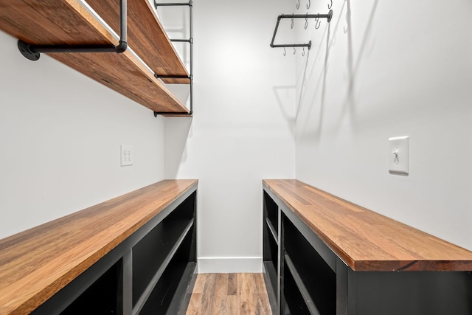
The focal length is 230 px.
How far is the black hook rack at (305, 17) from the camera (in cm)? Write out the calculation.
Edges: (274, 26), (330, 21)
Real size ≈ 31.5 cm
Size in the image = √((330 - 274)² + (26 - 21)²) = 56 px
Depth = focal length × real size / size in the image = 230 × 31.5 / 56 = 129.4 cm
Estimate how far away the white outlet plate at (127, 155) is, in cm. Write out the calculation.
Edges: (126, 145), (126, 166)
Real size ≈ 11.8 cm
Size in the image = 166 - 145 = 21 px
Depth = focal length × real size / size in the image = 230 × 11.8 / 21 = 129.2 cm
